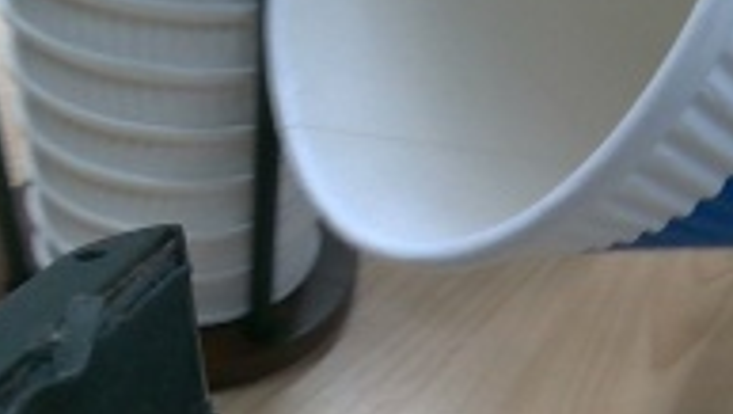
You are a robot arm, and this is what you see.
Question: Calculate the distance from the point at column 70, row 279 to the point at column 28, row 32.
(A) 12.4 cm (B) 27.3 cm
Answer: A

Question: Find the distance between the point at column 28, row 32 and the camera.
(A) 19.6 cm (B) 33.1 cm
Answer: A

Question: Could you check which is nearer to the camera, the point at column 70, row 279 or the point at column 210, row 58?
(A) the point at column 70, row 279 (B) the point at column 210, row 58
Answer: A

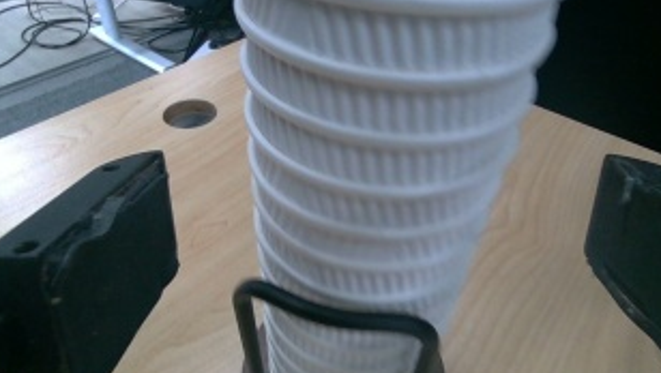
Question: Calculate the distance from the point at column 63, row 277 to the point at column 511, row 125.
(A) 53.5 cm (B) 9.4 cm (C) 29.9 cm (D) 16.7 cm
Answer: B

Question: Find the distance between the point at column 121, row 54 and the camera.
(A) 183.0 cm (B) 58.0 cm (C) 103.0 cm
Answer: A

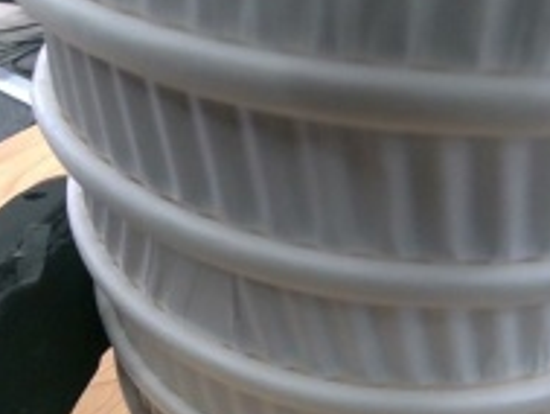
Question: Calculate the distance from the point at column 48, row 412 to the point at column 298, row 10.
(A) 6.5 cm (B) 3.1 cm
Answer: A

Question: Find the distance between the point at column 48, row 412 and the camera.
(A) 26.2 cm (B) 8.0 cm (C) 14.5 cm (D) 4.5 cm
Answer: B

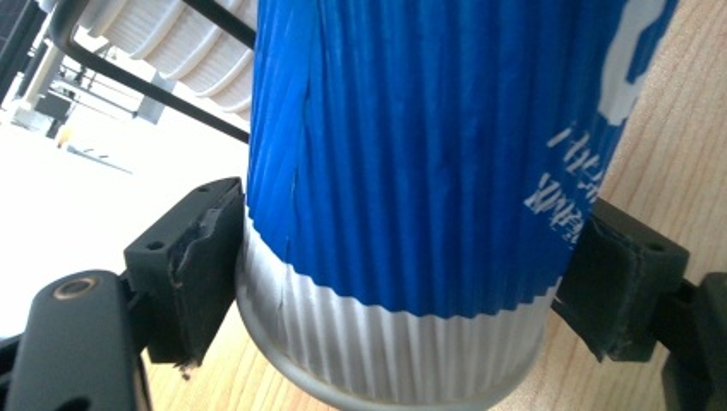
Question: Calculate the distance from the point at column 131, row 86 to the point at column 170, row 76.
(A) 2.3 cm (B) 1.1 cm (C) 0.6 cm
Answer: A

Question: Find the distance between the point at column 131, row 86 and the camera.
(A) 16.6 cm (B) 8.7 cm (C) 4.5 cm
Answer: A

